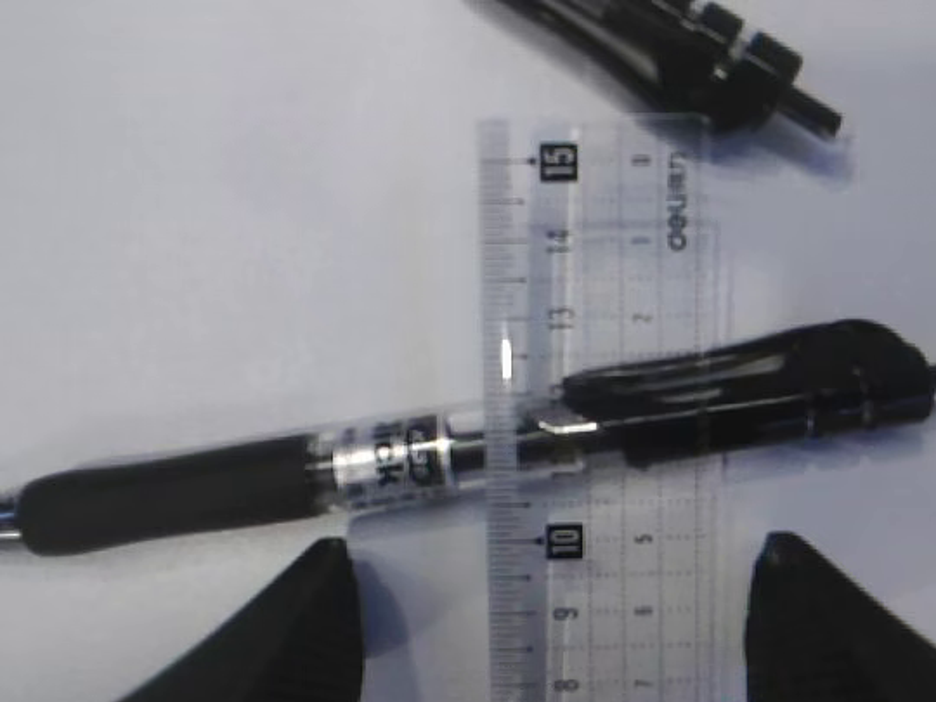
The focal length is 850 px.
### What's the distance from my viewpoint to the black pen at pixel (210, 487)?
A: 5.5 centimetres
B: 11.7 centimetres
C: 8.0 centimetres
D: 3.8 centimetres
B

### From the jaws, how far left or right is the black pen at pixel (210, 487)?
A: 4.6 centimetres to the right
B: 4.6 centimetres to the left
B

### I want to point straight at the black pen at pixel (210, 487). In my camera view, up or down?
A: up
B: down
A

